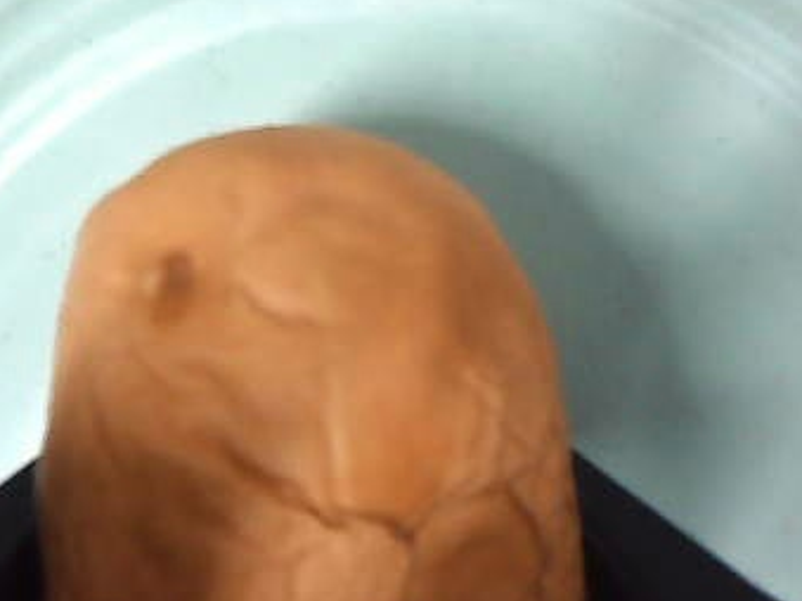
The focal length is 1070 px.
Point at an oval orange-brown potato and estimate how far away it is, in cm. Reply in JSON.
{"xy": [311, 526], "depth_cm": 7.9}
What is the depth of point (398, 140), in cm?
13.2
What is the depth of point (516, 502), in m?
0.09
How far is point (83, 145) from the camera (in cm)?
13.9
